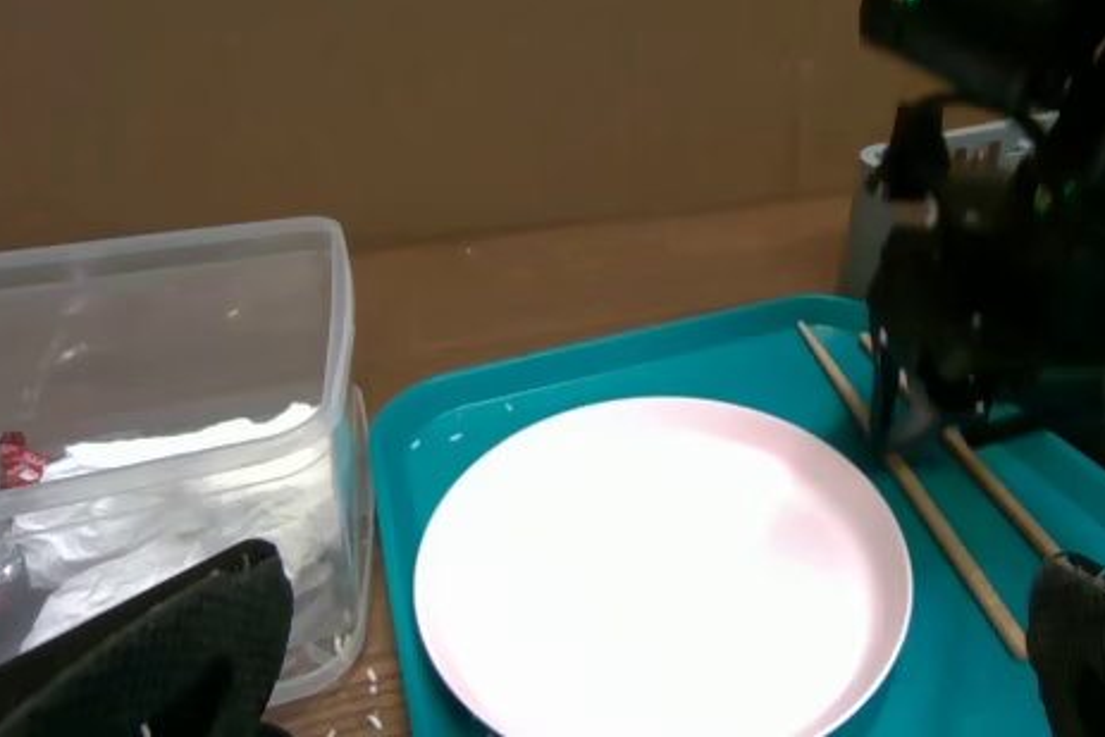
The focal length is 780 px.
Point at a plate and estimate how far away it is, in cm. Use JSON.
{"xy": [664, 585], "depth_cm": 30.2}
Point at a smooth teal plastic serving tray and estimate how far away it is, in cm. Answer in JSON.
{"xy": [733, 356], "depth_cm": 45.1}
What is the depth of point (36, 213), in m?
0.510
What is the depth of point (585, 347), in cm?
43.2
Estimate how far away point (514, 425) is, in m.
0.394
